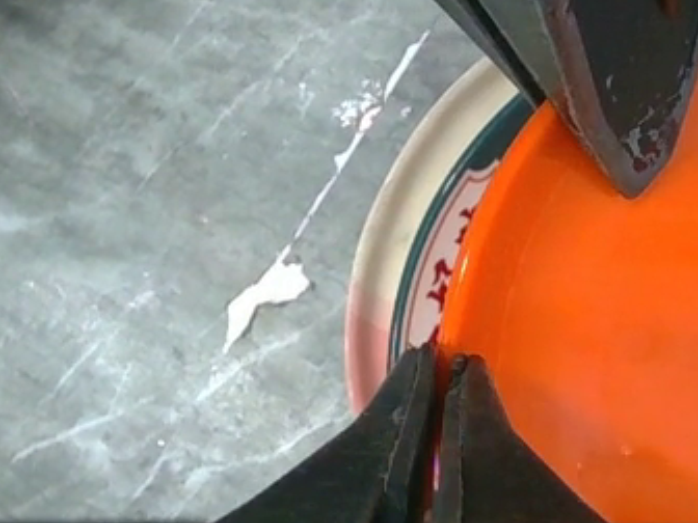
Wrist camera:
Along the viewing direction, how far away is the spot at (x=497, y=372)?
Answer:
15.9cm.
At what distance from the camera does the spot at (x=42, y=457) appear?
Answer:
30.6cm.
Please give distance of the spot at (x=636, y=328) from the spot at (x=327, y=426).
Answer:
13.2cm.
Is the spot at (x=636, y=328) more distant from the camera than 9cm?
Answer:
Yes.
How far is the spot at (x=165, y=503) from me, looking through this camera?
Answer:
29.5cm.
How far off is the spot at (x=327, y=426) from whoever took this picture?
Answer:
28.1cm.
